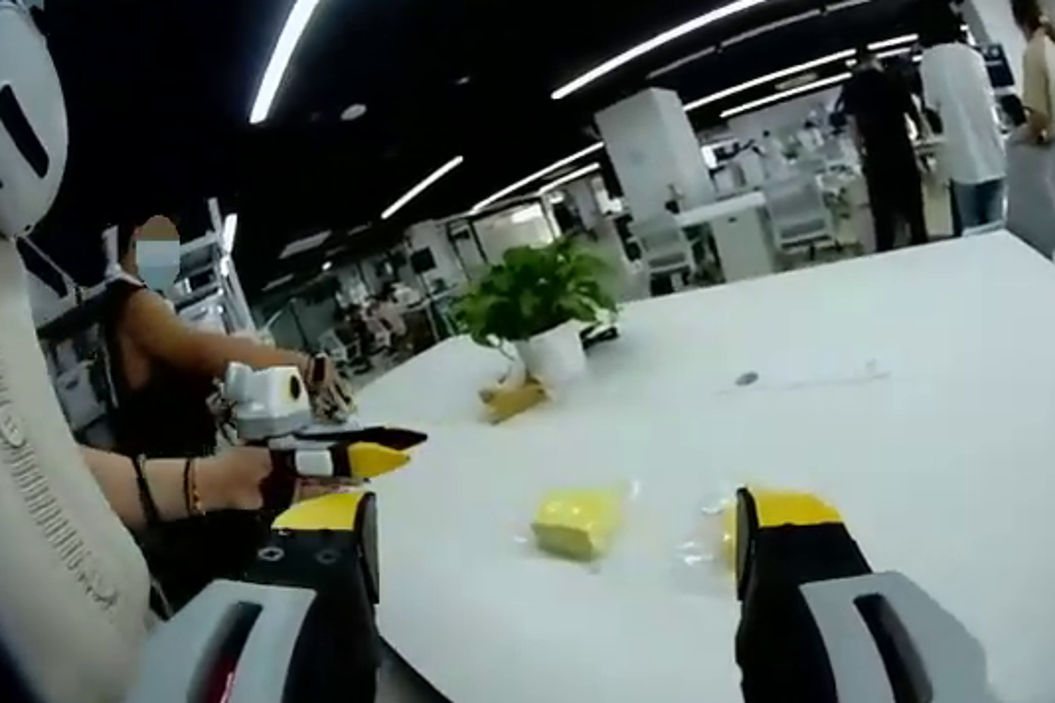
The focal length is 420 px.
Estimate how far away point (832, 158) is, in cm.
434.7
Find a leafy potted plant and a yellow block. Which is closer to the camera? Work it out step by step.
Leafy potted plant: pixel (534, 301), depth ≈ 82.3 cm
Yellow block: pixel (577, 522), depth ≈ 40.4 cm
Compare the depths: 40.4 < 82.3
Closer: yellow block
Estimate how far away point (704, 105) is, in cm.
548.1
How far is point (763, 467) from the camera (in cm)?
41.9
